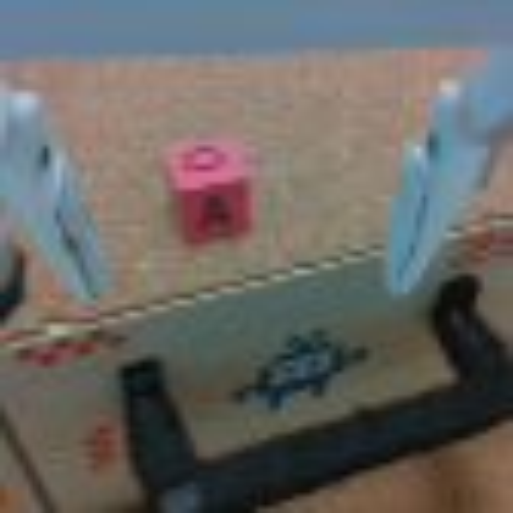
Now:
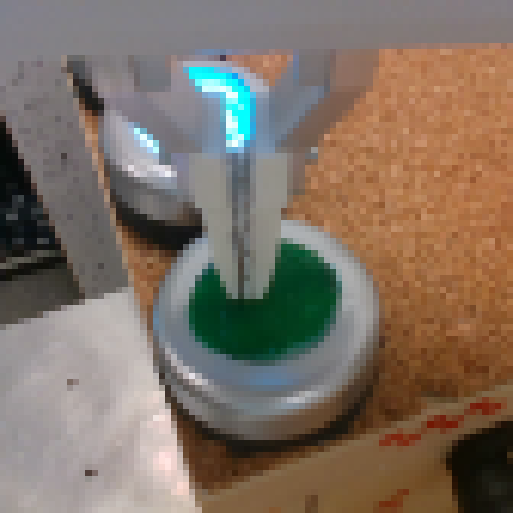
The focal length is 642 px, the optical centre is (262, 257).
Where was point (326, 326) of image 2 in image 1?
out of view
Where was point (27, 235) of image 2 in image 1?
out of view
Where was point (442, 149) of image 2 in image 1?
[133, 163]
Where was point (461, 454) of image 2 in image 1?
[120, 388]
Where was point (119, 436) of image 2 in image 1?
out of view
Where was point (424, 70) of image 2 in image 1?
[144, 108]
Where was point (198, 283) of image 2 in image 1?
out of view
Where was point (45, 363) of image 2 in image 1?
out of view
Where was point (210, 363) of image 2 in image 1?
out of view
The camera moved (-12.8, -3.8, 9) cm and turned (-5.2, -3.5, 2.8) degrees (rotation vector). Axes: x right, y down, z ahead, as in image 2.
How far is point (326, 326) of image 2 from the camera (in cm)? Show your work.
Same point in image 1: out of view, so can't triangulate
Estimated depth ≈ 17.7 cm
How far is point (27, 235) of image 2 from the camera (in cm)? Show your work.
Same point in image 1: out of view, so can't triangulate
Estimated depth ≈ 167.0 cm
